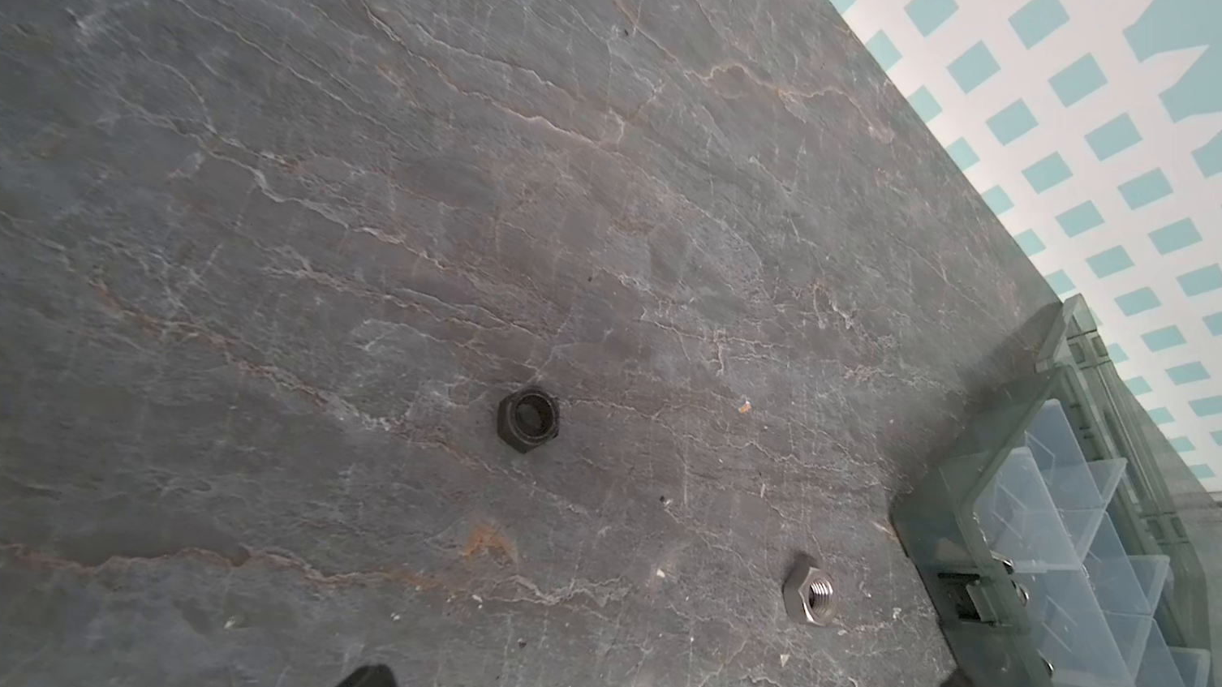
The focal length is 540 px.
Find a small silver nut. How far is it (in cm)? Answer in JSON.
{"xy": [810, 584], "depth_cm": 25.7}
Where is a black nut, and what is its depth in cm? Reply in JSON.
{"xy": [529, 412], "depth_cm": 20.8}
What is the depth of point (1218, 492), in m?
0.710
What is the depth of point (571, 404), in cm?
22.4
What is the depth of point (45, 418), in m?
0.141
